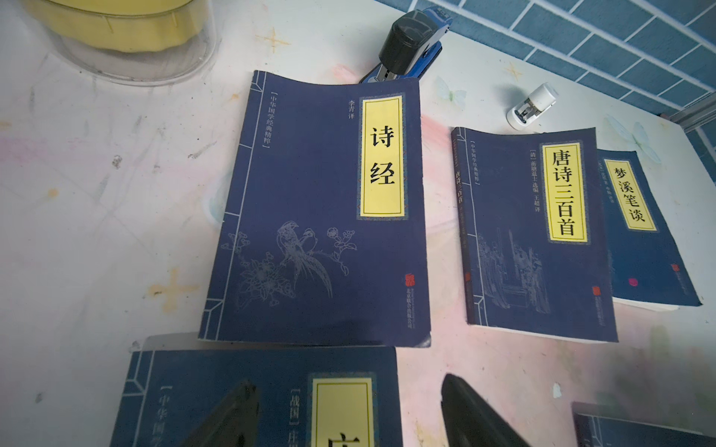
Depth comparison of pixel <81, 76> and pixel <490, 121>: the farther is pixel <490, 121>.
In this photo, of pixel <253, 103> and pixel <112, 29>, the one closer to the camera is pixel <112, 29>.
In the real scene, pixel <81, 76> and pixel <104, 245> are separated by 111mm, point to point.
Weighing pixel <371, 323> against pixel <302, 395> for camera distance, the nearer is pixel <302, 395>.
